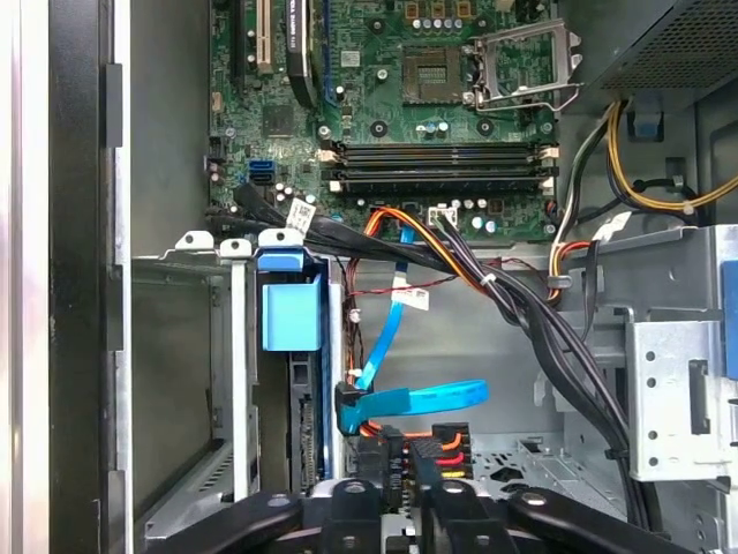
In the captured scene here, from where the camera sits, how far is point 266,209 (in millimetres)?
259

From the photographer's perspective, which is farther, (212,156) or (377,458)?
(212,156)

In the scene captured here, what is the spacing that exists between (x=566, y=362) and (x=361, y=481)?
14.1 centimetres

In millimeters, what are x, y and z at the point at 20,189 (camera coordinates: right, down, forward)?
(-262, -70, 343)

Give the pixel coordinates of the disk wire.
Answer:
[396, 464]

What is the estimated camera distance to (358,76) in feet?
1.066

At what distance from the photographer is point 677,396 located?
17.3 centimetres

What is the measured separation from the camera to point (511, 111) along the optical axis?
322 millimetres

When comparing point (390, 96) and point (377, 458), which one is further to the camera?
point (390, 96)

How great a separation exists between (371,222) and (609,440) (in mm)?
172

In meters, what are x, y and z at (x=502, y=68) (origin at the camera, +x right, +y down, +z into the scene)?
(0.097, -0.151, 0.323)

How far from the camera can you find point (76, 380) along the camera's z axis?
163mm

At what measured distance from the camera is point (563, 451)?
1.045 ft

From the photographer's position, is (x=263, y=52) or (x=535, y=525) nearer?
(x=535, y=525)

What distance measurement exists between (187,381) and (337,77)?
230mm

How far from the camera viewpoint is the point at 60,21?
16.5 centimetres

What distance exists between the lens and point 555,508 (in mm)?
104

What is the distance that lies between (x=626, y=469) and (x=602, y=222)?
0.623 ft
